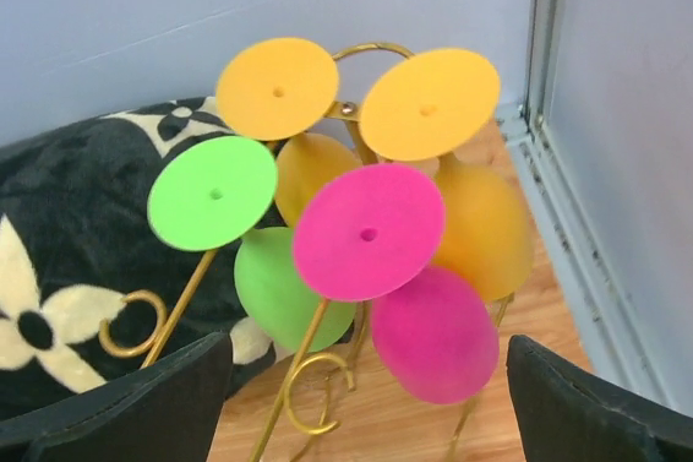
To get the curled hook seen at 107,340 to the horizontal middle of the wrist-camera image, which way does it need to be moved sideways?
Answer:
Right
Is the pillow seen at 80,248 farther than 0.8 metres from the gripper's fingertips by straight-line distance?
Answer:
Nope
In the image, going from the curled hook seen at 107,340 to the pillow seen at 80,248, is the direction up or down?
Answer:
Up
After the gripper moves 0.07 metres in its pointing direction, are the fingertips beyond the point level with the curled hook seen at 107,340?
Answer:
Nope
